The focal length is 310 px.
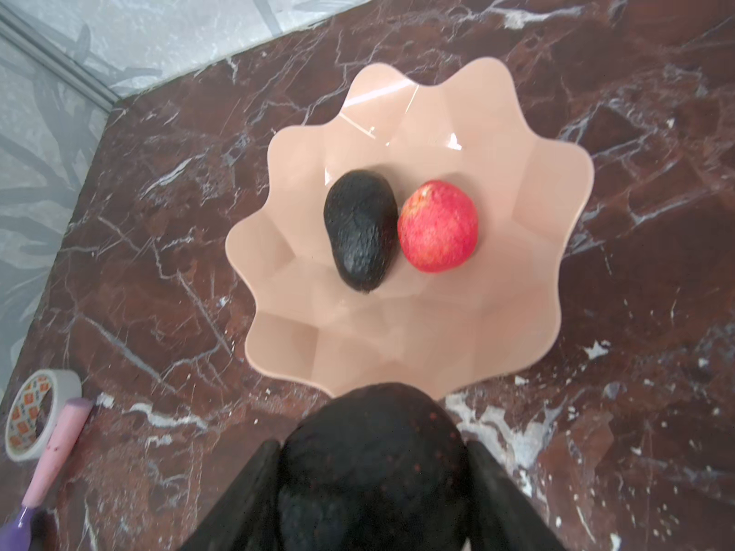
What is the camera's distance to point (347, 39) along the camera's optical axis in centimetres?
38.4

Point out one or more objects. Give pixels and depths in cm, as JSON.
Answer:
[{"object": "avocado", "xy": [368, 481], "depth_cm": 7.2}, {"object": "red apple", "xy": [438, 226], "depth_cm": 20.6}, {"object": "pink bowl", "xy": [553, 199], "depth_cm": 18.6}]

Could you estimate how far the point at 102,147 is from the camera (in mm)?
544

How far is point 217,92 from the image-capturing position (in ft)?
1.501

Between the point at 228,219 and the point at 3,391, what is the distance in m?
0.467

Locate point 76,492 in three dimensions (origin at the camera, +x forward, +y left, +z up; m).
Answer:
(0.332, 0.313, -0.218)

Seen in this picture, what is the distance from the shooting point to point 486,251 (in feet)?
0.747

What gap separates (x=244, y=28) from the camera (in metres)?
0.474

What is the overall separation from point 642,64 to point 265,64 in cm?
42.1

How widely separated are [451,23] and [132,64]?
0.553 metres

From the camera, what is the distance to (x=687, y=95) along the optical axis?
225mm

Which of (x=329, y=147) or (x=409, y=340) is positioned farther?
(x=329, y=147)

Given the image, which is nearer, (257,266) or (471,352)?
(471,352)

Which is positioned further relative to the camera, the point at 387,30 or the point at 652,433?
the point at 387,30

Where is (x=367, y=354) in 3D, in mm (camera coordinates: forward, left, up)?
(227, 0, -54)

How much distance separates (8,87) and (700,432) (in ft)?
2.950

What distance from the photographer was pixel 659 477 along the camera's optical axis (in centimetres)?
17.4

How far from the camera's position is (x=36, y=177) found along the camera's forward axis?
0.522 m
